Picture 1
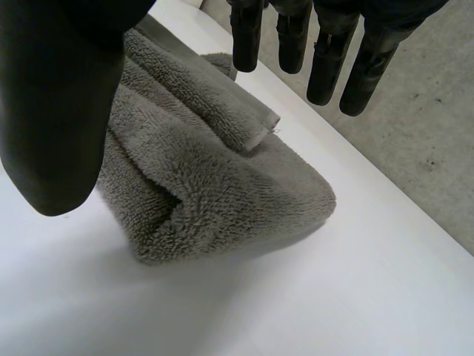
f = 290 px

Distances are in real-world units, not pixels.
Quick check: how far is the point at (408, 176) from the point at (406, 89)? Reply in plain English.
Straight-line distance, the point at (408, 176) to the point at (406, 89): 173 mm.
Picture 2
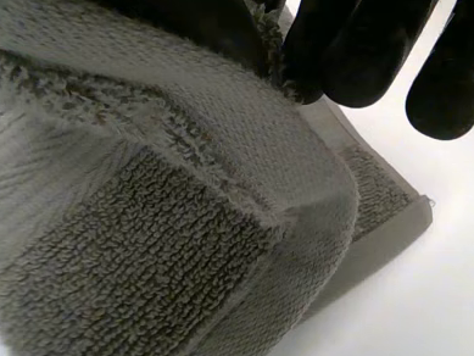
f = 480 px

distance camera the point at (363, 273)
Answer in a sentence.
The point at (363, 273) has a depth from the camera of 238 mm.
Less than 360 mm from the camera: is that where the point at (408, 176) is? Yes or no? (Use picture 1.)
No
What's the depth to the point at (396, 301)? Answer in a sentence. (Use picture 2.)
Relative to the camera, the point at (396, 301) sits at a depth of 236 mm.
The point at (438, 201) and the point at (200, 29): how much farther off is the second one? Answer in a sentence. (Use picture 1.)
From the viewpoint, the point at (200, 29) is farther than the point at (438, 201) by approximately 161 mm.
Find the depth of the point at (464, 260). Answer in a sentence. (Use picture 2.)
The point at (464, 260) has a depth from the camera of 271 mm.
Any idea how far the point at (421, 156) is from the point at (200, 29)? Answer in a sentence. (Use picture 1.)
The actual distance between the point at (421, 156) and the point at (200, 29) is close to 572 mm.
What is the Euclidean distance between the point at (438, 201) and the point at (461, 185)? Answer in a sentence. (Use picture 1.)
Between the point at (438, 201) and the point at (461, 185), the distance is 48 mm.
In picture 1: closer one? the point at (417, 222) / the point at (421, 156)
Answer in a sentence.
Of the point at (417, 222) and the point at (421, 156), nearest the camera position is the point at (417, 222).
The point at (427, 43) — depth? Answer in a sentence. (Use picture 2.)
Seen from the camera, the point at (427, 43) lies at a depth of 420 mm.
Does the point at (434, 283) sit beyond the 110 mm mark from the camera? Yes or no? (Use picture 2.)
Yes
